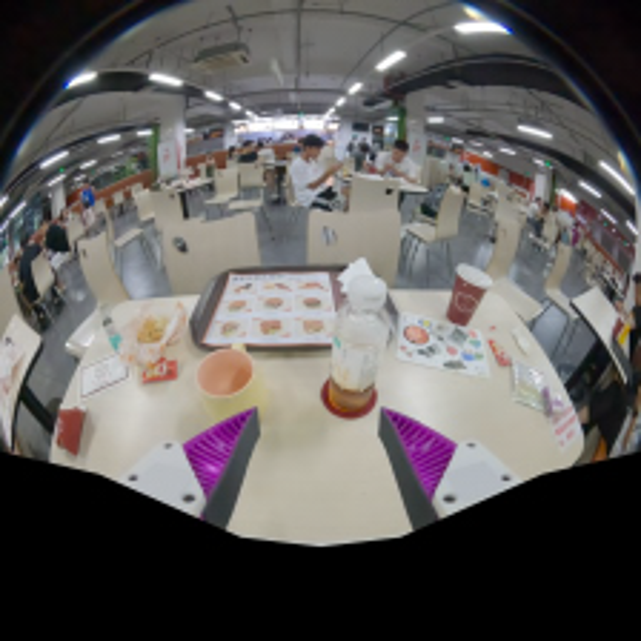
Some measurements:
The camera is 35cm above the work surface.
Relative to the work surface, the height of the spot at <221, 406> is 8cm.
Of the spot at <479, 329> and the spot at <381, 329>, the spot at <381, 329> is higher.
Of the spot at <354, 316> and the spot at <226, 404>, the spot at <226, 404> is lower.
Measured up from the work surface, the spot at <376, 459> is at 0cm.
